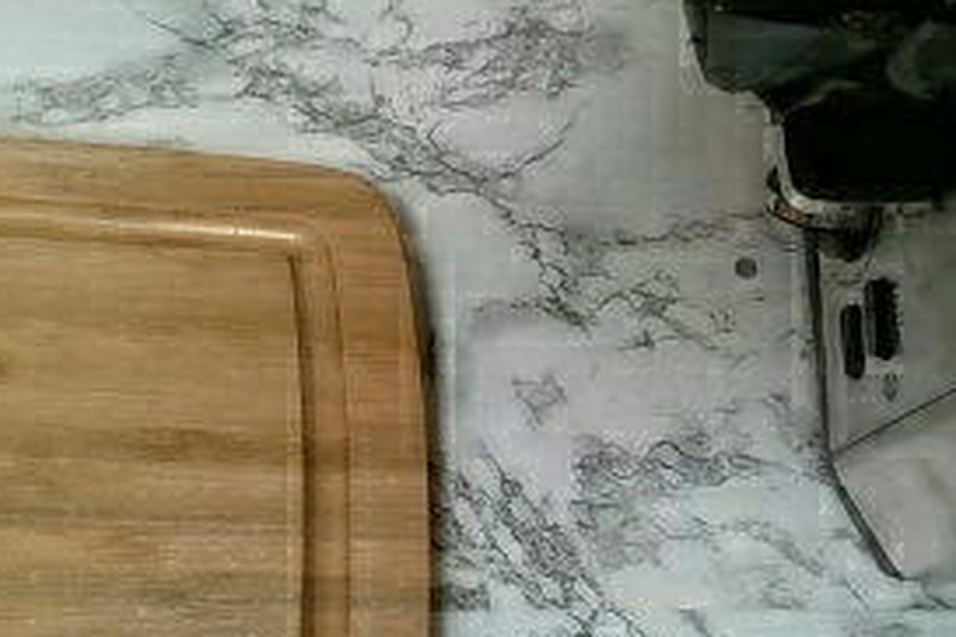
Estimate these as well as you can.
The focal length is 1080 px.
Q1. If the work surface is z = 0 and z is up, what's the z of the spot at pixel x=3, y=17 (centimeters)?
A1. 0.0

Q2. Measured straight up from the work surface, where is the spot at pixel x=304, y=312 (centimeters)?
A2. 1.7

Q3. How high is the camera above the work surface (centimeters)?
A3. 25.5

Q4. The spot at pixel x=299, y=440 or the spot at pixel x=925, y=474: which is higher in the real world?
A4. spot at pixel x=925, y=474

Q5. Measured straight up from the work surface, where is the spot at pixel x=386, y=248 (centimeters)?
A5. 1.8

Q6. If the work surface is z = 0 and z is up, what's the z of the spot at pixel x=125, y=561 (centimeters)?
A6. 1.8

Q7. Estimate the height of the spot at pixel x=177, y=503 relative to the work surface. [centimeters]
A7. 1.8

